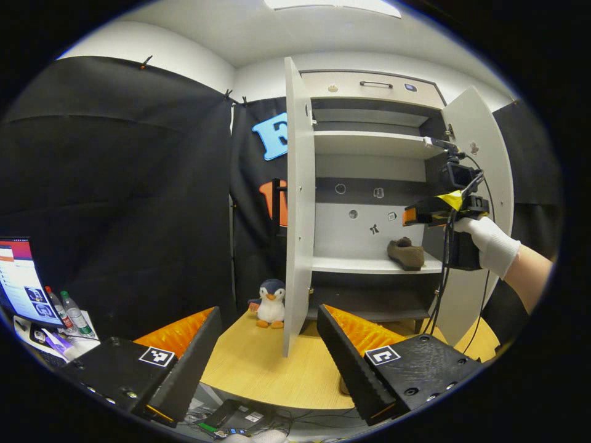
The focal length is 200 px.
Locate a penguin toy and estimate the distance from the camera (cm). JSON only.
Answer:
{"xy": [270, 303], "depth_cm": 71.2}

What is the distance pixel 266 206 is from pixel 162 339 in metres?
1.062

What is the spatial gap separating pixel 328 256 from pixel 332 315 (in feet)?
1.910

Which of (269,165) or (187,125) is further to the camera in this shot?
(269,165)

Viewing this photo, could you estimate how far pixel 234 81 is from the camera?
138.4cm

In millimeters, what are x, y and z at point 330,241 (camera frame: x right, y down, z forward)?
(152, 98, 839)

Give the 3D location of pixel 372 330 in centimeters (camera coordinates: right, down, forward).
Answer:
(5.0, 7.6, 9.9)

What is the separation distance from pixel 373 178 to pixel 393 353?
81.3cm

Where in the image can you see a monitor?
(14, 274)

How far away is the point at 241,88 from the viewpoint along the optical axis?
1324 mm

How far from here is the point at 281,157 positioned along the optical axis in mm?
1112

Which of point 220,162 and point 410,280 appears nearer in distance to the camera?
point 410,280

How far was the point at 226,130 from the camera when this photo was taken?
1016 mm

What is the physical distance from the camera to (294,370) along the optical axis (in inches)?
15.56

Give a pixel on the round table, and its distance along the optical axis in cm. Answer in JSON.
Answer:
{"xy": [258, 369], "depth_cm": 39.1}

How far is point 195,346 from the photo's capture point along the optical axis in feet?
0.256

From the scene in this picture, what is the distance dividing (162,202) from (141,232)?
0.175 meters

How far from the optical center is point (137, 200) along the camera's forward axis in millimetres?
566

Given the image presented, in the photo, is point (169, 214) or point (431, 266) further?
point (169, 214)

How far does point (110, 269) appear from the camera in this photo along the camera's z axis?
0.449m
